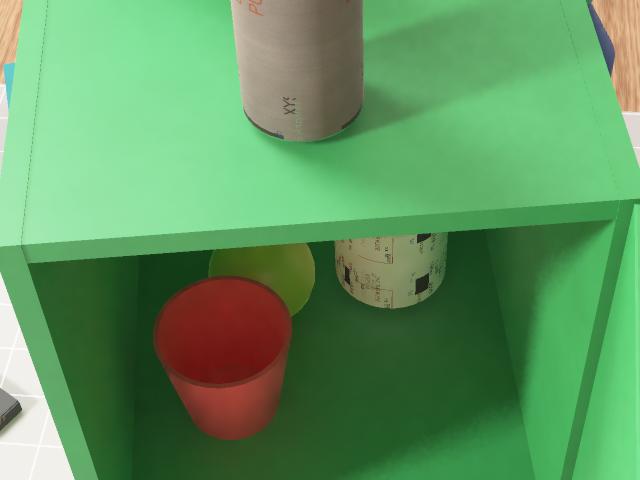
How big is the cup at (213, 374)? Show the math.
Real size ≈ 9.8 cm
Endpoints: (203, 431), (233, 276)
Size in pixels = sqrt((233 - 203)^2 + (431 - 276)^2) = 158 px
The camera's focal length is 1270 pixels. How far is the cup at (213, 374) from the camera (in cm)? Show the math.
Depth = focal length * real size / size in pixels = 1270 * 9.8 / 158 = 78.8 cm
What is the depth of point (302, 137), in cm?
53.6
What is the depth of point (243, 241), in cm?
52.0
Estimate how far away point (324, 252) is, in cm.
88.5
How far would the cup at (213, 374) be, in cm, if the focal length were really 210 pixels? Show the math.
Depth = focal length * real size / size in pixels = 210 * 9.8 / 158 = 13.0 cm
